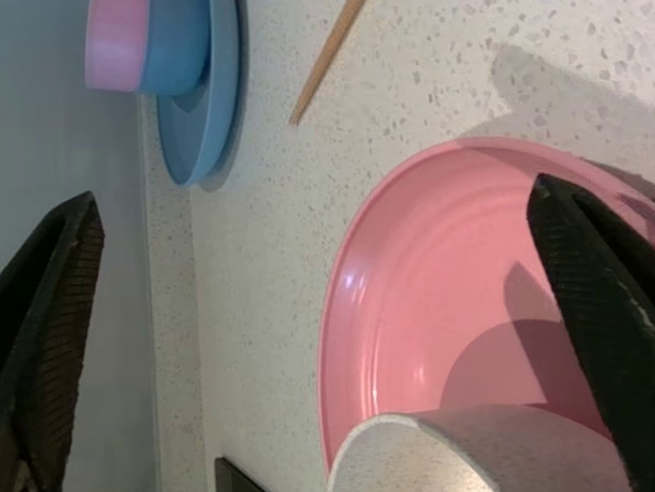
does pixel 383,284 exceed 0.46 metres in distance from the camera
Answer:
nope
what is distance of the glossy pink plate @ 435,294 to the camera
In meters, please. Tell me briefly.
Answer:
The glossy pink plate @ 435,294 has a depth from the camera of 0.243 metres.
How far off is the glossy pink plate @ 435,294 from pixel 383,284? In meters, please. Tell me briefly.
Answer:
A string stretched from pixel 383,284 to the glossy pink plate @ 435,294 would measure 0.028 metres.
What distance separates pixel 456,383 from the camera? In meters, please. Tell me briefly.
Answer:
Pixel 456,383 has a depth from the camera of 0.241 metres.
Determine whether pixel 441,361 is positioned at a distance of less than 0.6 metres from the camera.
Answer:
yep
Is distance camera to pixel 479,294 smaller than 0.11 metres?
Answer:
nope
